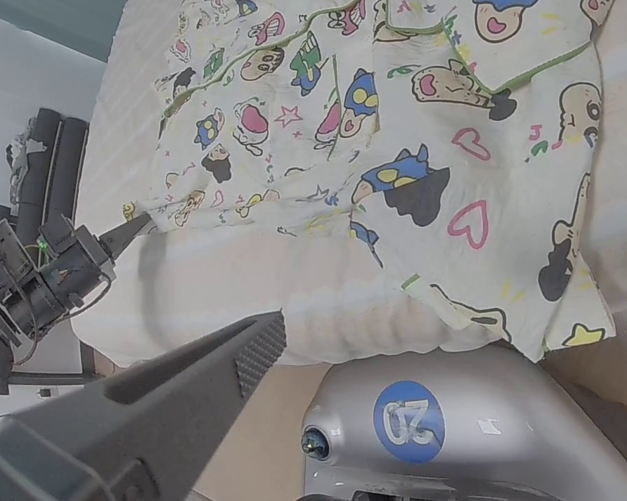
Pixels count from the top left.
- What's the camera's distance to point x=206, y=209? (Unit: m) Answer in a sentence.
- The range from the camera to point x=206, y=209 is 0.386 metres.
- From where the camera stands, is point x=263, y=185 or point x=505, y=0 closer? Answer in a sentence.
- Of point x=263, y=185 and point x=505, y=0, the lower depth value goes to point x=505, y=0.
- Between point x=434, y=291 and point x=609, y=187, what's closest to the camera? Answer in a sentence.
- Between point x=434, y=291 and point x=609, y=187, the one closer to the camera is point x=609, y=187.
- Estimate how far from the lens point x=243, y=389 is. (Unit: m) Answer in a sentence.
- In camera coordinates, point x=243, y=389 has a depth of 0.093 metres.
